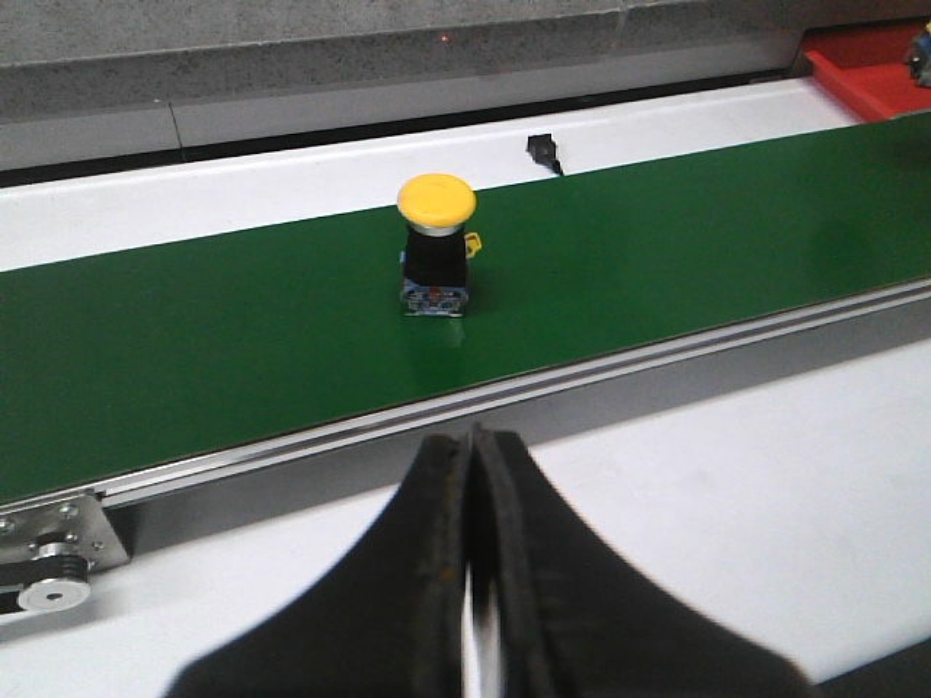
Edge to edge, the yellow button at (431, 199) spans 3.7cm.
The segment joining the red tray at (858, 61) and the yellow button at (431, 199) has a length of 60.4cm.
Comparing the yellow button at (431, 199) with the red tray, the nearer to the camera is the yellow button.
